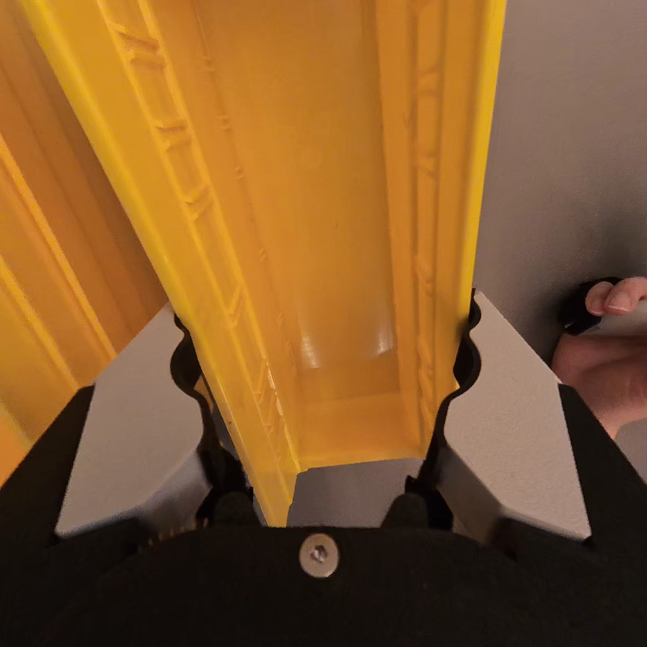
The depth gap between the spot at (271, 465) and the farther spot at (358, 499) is 187 mm.
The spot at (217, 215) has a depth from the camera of 141 mm.
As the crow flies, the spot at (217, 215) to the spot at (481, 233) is 190 mm.
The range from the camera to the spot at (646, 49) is 200 mm.
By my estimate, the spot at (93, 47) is 84 mm from the camera.
